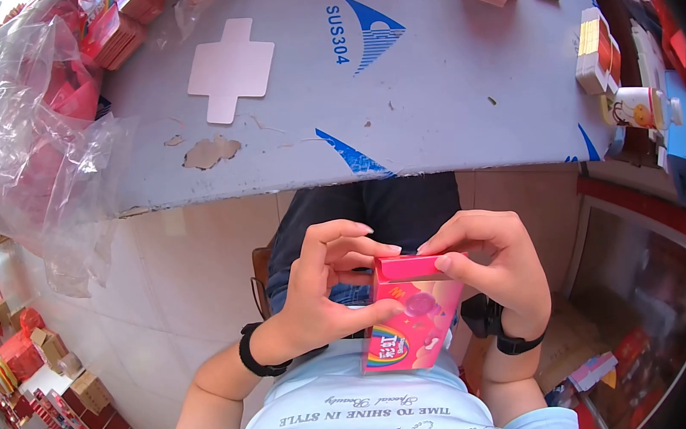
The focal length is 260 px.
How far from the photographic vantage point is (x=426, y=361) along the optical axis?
22.6 centimetres

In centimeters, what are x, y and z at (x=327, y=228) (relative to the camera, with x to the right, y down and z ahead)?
(-1.1, 0.9, 17.6)

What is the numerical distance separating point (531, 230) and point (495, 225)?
4.032 feet

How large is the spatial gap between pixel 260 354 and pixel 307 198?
26.1 centimetres

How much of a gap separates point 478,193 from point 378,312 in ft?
3.236

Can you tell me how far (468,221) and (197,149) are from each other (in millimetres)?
275

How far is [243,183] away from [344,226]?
147mm

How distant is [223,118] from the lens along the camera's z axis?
245 millimetres

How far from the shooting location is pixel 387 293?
19.2 centimetres

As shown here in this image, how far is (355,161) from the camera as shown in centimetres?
26.6

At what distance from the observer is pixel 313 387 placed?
21.2 centimetres

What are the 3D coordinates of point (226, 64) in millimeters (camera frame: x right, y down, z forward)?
(-123, -163, 229)

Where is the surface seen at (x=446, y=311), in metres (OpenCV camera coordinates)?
(0.089, 0.082, 0.201)

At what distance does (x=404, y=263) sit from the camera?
0.185m

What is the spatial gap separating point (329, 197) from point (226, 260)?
74.3cm

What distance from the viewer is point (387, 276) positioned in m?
0.187

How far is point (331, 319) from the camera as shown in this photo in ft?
0.615

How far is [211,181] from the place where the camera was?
10.43 inches
